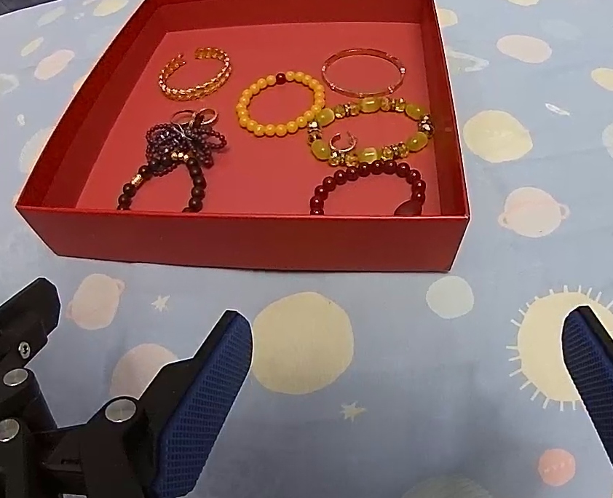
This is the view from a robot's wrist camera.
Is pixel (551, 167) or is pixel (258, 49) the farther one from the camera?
It would be pixel (258, 49).
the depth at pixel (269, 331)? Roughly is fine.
Around 9 inches.
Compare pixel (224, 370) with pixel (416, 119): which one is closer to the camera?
Pixel (224, 370) is closer.
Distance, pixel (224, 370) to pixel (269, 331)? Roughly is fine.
roughly 5 inches
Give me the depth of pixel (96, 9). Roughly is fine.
I'd estimate 17 inches.
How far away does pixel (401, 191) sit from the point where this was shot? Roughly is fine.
I'd estimate 10 inches.
